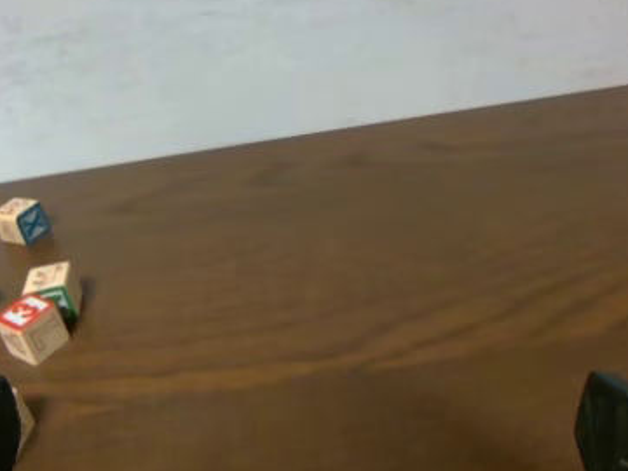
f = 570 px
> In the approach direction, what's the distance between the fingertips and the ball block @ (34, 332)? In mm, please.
218 mm from the fingertips.
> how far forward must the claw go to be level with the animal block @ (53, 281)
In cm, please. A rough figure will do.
That'd be 26 cm.
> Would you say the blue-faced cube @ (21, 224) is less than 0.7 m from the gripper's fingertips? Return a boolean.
true
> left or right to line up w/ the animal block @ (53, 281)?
Easy: left.
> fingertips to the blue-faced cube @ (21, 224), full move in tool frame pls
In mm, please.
You'd move 227 mm left, 134 mm down and 359 mm forward.
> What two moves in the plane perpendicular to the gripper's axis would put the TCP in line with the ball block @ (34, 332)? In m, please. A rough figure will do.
Aligning the claw with the ball block @ (34, 332) in the gripper's own frame takes 0.16 m left and 0.14 m down.
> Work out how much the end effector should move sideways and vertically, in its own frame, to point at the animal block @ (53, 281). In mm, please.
In the tool frame, pointing the fingers straight at the animal block @ (53, 281) calls for a shift of 159 mm left and 128 mm down.
